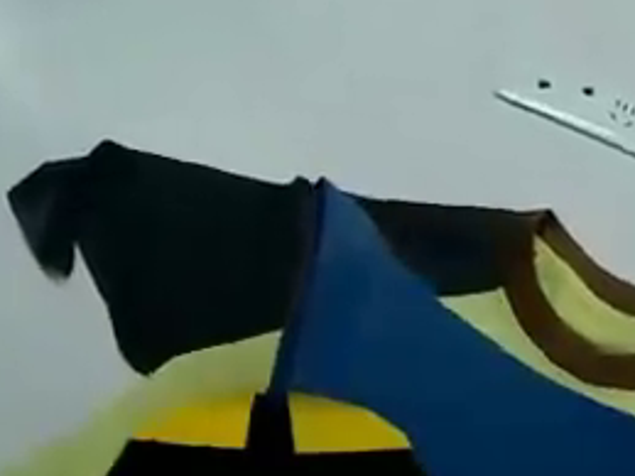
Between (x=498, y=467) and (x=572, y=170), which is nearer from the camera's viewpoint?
(x=498, y=467)

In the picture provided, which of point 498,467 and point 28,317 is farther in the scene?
point 28,317

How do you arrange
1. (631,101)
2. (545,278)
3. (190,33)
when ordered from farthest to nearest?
1. (190,33)
2. (631,101)
3. (545,278)

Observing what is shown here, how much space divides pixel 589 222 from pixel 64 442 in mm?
319

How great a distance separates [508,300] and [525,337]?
23 mm

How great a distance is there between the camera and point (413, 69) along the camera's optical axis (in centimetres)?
37.4

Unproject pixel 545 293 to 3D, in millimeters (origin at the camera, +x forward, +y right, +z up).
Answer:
(250, 118, -32)

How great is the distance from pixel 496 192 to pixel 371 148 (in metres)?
0.088

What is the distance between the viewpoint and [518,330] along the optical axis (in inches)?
9.59

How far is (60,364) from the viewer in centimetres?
27.9

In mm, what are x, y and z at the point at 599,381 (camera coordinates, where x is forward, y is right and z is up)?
(218, 136, -74)

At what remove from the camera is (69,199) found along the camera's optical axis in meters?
0.335

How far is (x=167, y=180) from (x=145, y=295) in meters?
0.093

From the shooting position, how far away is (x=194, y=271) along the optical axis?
30.1 cm

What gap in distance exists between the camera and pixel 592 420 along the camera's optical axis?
0.197 metres

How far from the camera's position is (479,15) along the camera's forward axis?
40.0 centimetres

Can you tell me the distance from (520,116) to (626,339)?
17.0 cm

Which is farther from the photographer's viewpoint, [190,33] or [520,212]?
[190,33]

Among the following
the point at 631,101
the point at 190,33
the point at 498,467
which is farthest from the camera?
the point at 190,33

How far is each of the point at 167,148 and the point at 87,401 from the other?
0.649ft

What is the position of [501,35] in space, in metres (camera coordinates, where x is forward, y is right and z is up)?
(0.381, 0.155, 0.159)

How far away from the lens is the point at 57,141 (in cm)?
40.7

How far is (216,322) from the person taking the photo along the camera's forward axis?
0.278 metres
